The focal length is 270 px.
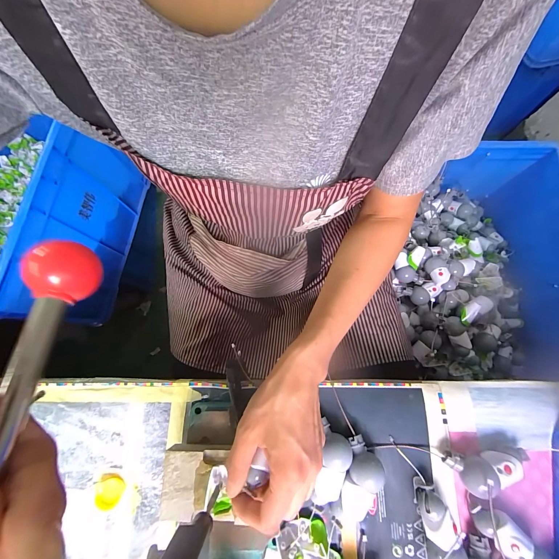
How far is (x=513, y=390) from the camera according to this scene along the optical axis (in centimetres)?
33.3

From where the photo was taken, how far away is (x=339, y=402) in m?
0.315

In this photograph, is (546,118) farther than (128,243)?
Yes

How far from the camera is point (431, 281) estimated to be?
52.8 centimetres

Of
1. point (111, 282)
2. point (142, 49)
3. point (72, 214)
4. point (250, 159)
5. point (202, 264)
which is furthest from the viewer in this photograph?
point (111, 282)

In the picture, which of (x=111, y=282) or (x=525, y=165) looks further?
(x=111, y=282)

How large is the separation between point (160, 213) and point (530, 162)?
4.185 feet

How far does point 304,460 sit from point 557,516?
31.6cm

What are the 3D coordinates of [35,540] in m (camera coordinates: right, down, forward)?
(-0.088, 0.094, 0.097)

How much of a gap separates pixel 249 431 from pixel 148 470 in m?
0.172

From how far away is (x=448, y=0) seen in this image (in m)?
0.132

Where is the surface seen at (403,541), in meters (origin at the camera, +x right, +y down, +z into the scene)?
(0.136, 0.288, 0.294)

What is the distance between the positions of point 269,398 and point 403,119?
0.765 ft

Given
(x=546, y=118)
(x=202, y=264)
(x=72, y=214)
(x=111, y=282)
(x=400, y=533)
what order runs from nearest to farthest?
(x=400, y=533) < (x=202, y=264) < (x=72, y=214) < (x=111, y=282) < (x=546, y=118)

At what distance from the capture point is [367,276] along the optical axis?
296 millimetres

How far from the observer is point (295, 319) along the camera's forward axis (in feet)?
1.741

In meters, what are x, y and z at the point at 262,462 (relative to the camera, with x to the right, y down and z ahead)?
(-0.015, 0.162, 0.237)

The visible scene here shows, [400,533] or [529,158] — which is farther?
[529,158]

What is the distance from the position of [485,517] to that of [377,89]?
16.55 inches

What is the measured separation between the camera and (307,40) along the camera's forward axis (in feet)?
0.484

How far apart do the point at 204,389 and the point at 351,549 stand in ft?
0.778

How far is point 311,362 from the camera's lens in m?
0.242

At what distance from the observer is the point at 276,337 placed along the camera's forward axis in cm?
53.7
